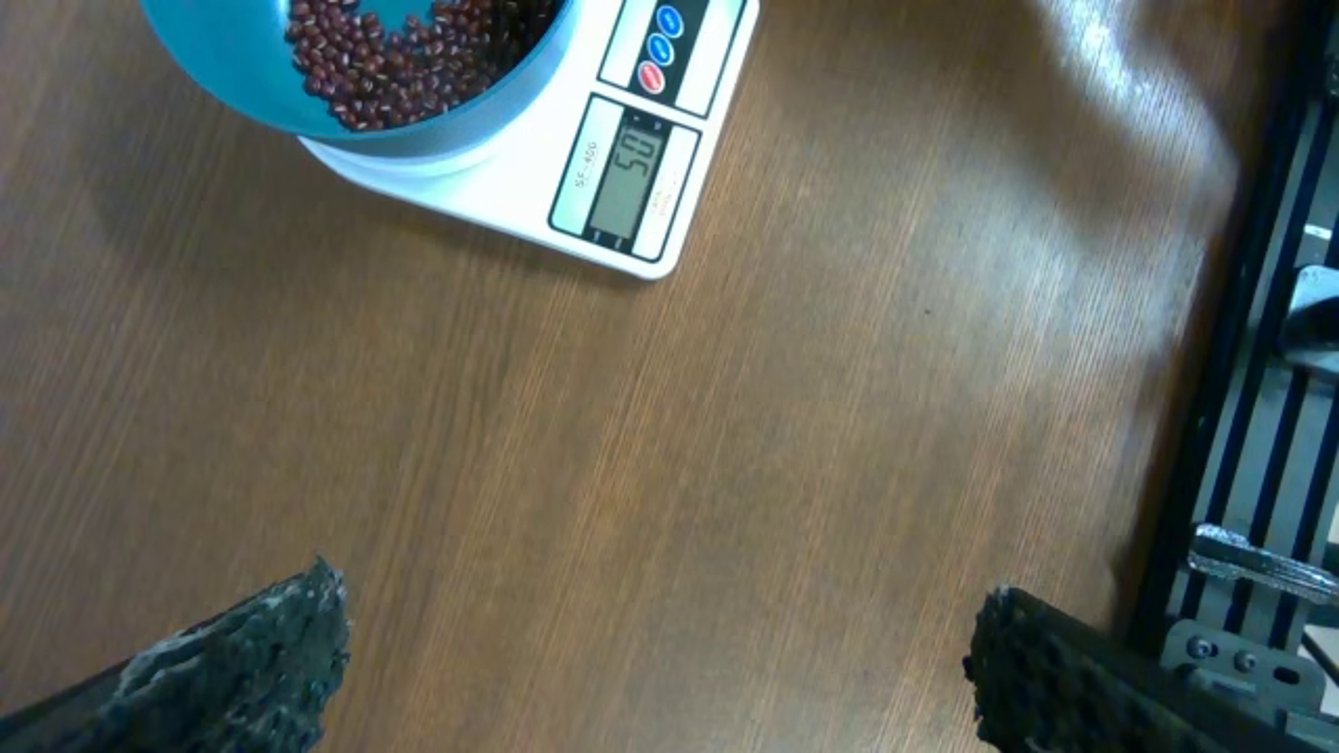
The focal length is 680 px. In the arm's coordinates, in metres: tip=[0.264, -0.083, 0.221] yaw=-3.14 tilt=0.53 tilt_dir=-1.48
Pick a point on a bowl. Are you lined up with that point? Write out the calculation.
Bowl: pixel (220, 34)
Going straight down, the gripper lands at: (692, 484)
Offset right in the picture ~ -0.187 m
Offset up in the picture ~ 0.180 m
Picture right, in the arm's axes = (cos(yaw), sin(yaw)) = (cos(-3.14), sin(-3.14)) = (-1.000, -0.002)
Picture up, in the arm's axes = (-sin(yaw), cos(yaw)) = (0.002, -1.000)
Move = offset right * picture right + offset up * picture up = -0.187 * (-1.000, -0.002) + 0.180 * (0.002, -1.000) = (0.187, -0.180) m
New position = tip + move = (0.264, -0.083) + (0.187, -0.180) = (0.451, -0.263) m
Distance to move = sqrt(0.187**2 + (-0.180)**2) = 0.260 m
Lined up (within 0.02 m)? 0.260 >= 0.02, so no
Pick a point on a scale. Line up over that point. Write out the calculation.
Scale: pixel (582, 180)
Going straight down, the gripper lands at: (692, 484)
Offset right in the picture ~ -0.052 m
Offset up in the picture ~ 0.141 m
Picture right, in the arm's axes = (cos(yaw), sin(yaw)) = (cos(-3.14), sin(-3.14)) = (-1.000, -0.002)
Picture up, in the arm's axes = (-sin(yaw), cos(yaw)) = (0.002, -1.000)
Move = offset right * picture right + offset up * picture up = -0.052 * (-1.000, -0.002) + 0.141 * (0.002, -1.000) = (0.052, -0.141) m
New position = tip + move = (0.264, -0.083) + (0.052, -0.141) = (0.316, -0.224) m
Distance to move = sqrt(0.052**2 + (-0.141)**2) = 0.150 m
Lined up before moving (within 0.02 m)? 0.150 >= 0.02, so no
